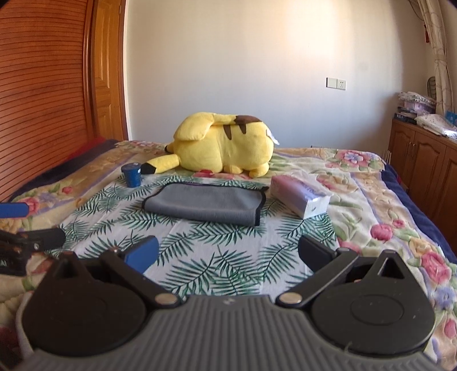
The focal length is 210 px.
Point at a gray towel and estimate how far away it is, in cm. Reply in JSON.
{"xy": [203, 202], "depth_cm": 53.5}
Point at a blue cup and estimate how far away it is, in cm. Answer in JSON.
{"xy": [132, 170], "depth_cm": 60.7}
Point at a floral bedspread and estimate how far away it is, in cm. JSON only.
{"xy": [368, 218], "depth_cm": 51.0}
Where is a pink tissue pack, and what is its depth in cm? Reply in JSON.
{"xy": [297, 191], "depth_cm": 50.0}
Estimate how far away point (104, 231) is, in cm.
40.8
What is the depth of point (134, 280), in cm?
6.4
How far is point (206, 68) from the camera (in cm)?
156.7
